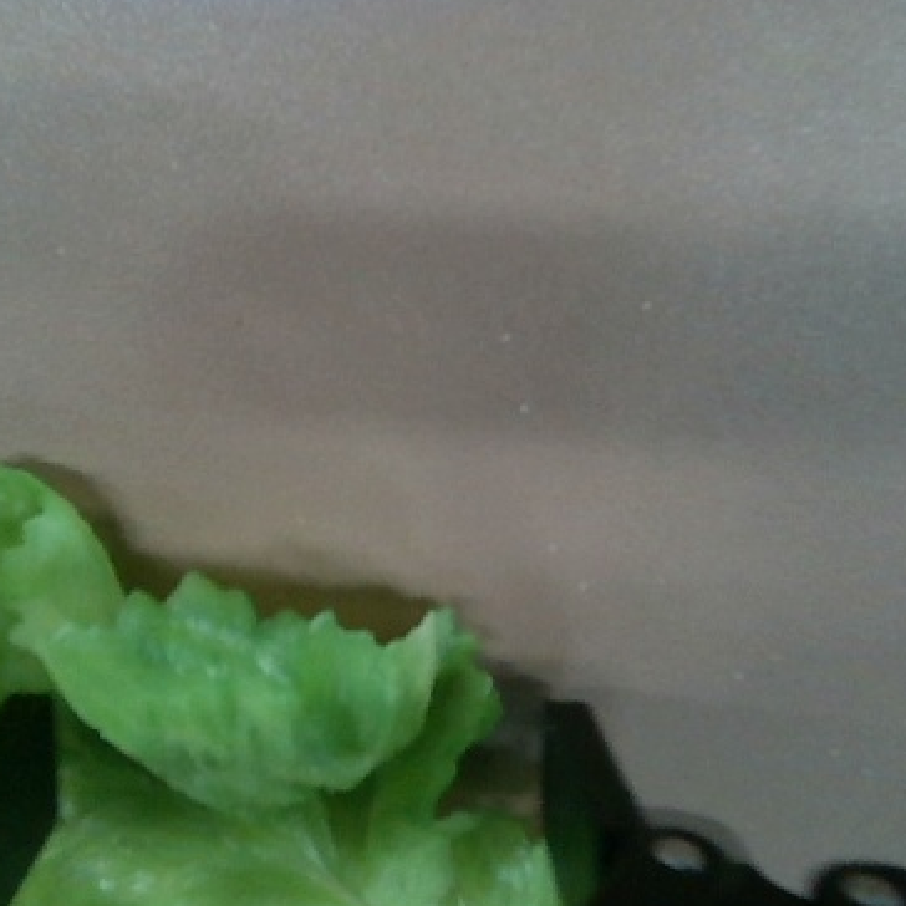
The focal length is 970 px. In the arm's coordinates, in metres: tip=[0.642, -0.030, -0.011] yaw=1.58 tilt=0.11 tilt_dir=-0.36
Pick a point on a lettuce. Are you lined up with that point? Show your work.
Lettuce: pixel (245, 782)
Going straight down, the gripper lands at: (308, 735)
Offset right in the image ≈ -0.006 m
Offset up in the image ≈ 0.012 m (as if seen from straight overhead; perspective puts the point's pixel below the landing spot)
Image right, in the arm's axes = (cos(yaw), sin(yaw)) = (cos(1.58), sin(1.58)) = (-0.009, 1.000)
Image up, in the arm's axes = (-sin(yaw), cos(yaw)) = (-1.000, -0.009)
Move = offset right * image right + offset up * image up = -0.006 * (-0.009, 1.000) + 0.012 * (-1.000, -0.009) = (-0.012, -0.006) m
Target = tip + move = (0.642, -0.030) + (-0.012, -0.006) = (0.630, -0.036) m
Distance to move = sqrt((-0.012)^2 + (-0.006)^2) = 0.013 m
Lined up (within 0.02 m)? 0.013 < 0.02, so yes
